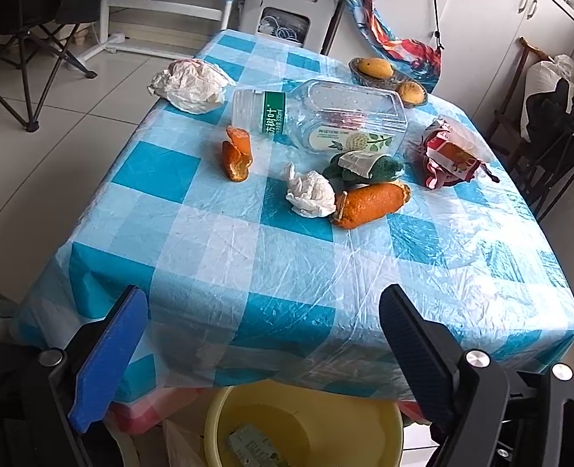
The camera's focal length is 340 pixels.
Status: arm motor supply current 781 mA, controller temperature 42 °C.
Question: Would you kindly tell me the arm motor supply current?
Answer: It is 781 mA.

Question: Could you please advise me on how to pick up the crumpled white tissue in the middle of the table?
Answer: Pinch it gently from above, as it is light and could tear easily.

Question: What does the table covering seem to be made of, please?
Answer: It seems to be made of thin, shiny plastic sheeting.

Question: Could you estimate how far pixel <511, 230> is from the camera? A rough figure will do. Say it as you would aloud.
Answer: Thirty-three centimetres

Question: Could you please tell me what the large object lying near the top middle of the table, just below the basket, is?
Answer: It is a large, clear plastic bottle lying on its side.

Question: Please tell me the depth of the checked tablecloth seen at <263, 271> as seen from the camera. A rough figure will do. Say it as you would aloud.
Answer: Twenty centimetres

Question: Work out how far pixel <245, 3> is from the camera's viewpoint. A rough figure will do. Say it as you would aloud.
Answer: One hundred nine centimetres

